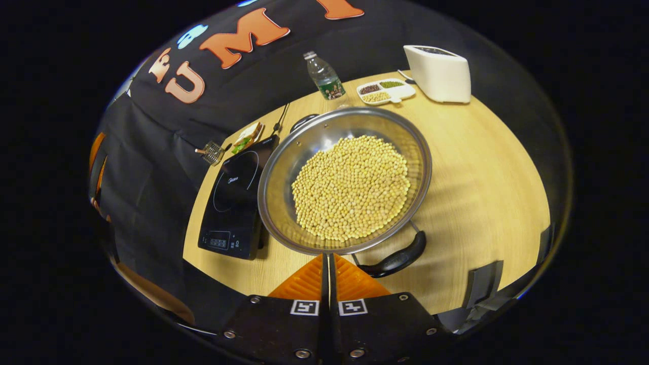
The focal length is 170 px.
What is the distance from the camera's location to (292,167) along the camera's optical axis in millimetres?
303

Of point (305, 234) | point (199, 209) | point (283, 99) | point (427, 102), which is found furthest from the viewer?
point (283, 99)

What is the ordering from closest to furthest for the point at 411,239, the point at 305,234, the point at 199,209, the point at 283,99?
the point at 411,239
the point at 305,234
the point at 199,209
the point at 283,99

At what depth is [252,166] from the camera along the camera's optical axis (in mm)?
353

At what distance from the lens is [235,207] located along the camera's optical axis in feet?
1.001

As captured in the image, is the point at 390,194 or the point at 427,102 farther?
the point at 427,102

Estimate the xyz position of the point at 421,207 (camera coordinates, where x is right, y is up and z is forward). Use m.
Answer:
(0.132, -0.032, 0.194)

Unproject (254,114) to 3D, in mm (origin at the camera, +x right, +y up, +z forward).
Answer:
(-371, 423, 710)

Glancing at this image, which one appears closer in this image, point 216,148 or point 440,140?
point 440,140

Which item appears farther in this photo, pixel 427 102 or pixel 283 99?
pixel 283 99

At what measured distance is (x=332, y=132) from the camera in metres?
0.291

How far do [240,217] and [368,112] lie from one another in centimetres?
31.8

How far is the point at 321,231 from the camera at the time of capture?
8.94 inches

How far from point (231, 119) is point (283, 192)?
738mm

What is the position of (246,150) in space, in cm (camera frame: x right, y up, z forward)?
(-22.8, 11.7, 41.5)

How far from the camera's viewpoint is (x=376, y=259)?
0.186 m

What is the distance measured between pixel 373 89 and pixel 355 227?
44.4cm

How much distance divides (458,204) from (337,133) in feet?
0.810

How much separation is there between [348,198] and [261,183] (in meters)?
0.145

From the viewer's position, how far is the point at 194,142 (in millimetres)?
721

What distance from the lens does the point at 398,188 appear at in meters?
0.204

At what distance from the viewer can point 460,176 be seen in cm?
18.3

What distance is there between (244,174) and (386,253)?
13.55 inches
